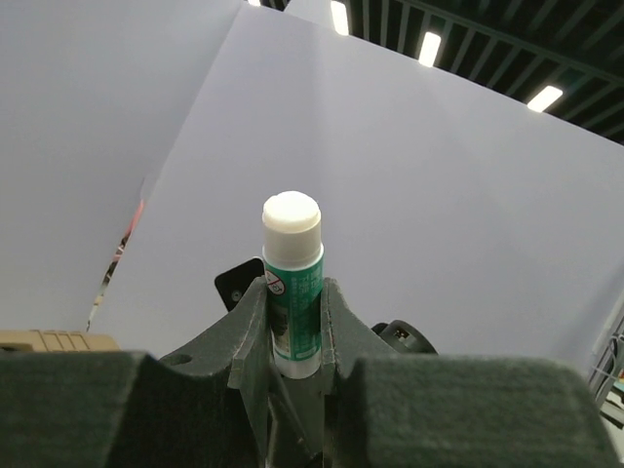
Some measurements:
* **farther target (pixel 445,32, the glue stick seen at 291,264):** Pixel 445,32.
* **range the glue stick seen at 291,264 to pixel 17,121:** 66.1 cm.
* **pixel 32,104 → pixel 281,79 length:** 48.3 cm.
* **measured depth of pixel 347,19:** 289.9 cm.
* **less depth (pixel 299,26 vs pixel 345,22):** Pixel 299,26.
